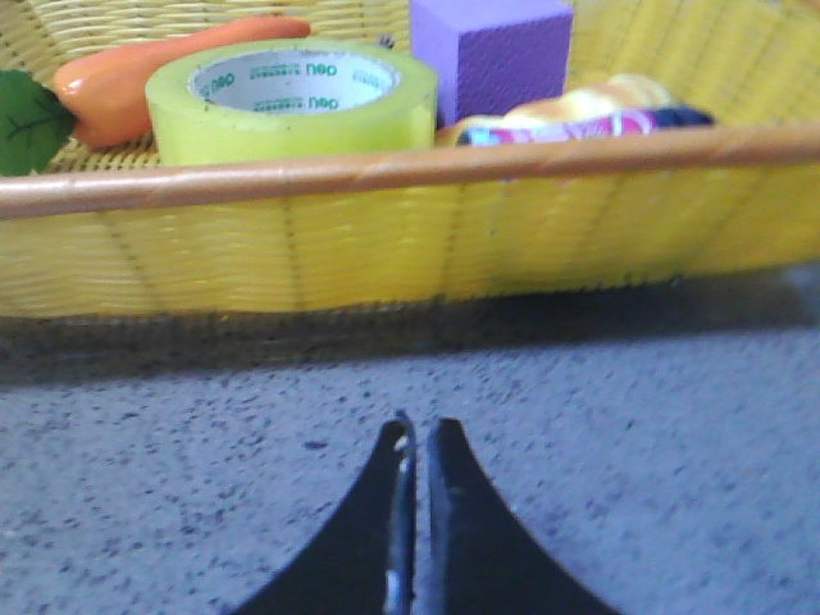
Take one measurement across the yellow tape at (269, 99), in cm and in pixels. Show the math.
Physical size ≈ 10.7 cm
Edge pixels: (150, 108), (436, 87)
Size in the image = sqrt((436 - 150)^2 + (108 - 87)^2) = 287 px
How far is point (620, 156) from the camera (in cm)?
15.7
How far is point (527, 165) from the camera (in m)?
0.155
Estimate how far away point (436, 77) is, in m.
0.258
